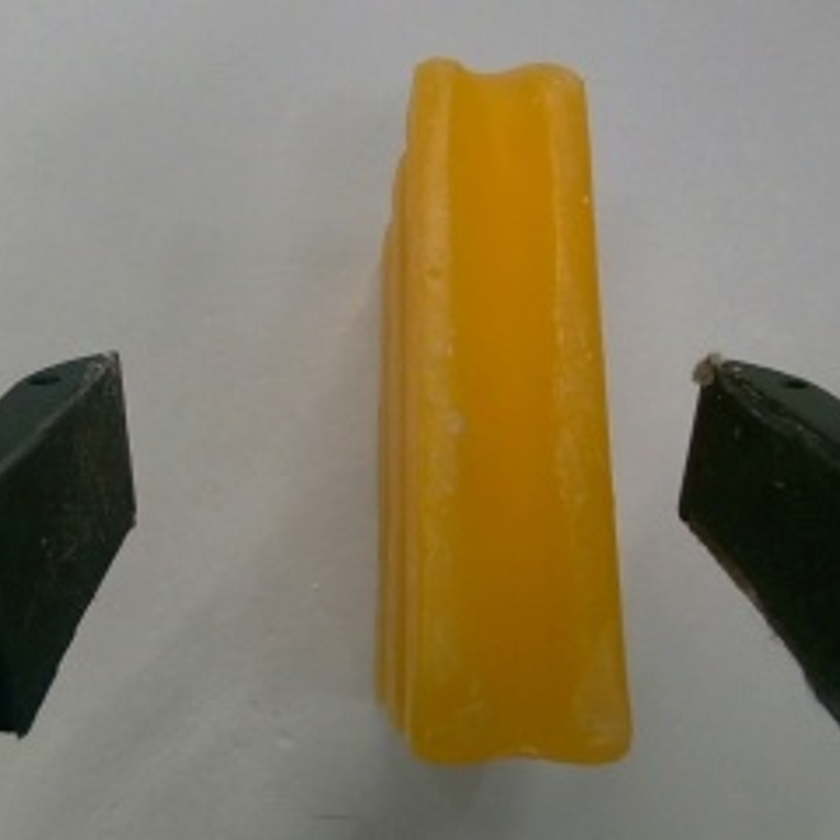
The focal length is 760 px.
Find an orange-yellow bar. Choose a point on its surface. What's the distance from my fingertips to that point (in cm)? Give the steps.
Where the fingertips would meet: pixel (394, 387), depth ≈ 10.8 cm
Orange-yellow bar: pixel (502, 680), depth ≈ 10.0 cm
Forward = object depth - fingertip depth = 10.0 - 10.8 = -0.8 cm
Right of the fingertips ≈ 1.4 cm
Down from the fingertips ≈ 3.9 cm
Distance = √(forward² + right² + down²) = √((-0.8)² + 1.4² + 3.9²) = 4.2 cm
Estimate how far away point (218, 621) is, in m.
0.167
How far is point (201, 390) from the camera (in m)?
0.180
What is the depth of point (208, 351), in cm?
18.3
